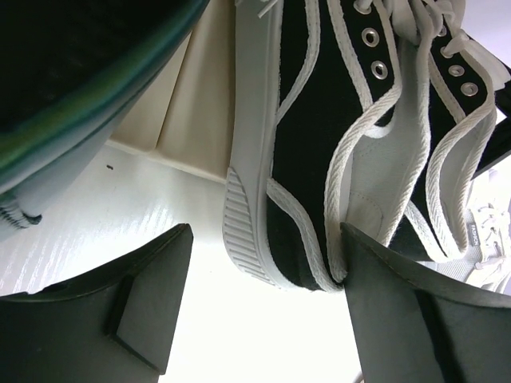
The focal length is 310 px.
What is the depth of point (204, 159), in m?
0.169
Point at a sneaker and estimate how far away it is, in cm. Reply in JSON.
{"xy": [467, 73], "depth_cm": 18.4}
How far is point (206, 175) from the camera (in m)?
0.171
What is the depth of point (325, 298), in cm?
29.5
